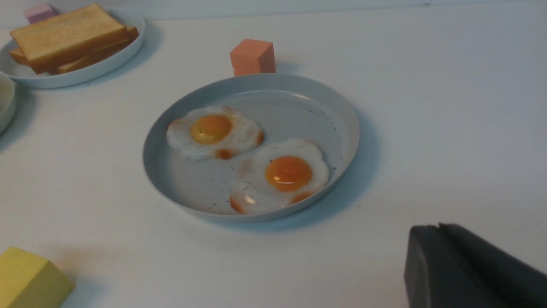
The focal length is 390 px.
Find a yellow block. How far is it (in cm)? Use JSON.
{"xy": [36, 287], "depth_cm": 23.5}
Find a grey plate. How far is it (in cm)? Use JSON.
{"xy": [297, 108], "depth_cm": 37.9}
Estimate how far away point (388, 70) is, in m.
0.417
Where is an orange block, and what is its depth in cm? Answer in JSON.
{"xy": [251, 54], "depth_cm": 40.0}
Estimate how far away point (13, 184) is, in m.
0.349
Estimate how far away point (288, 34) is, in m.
0.503
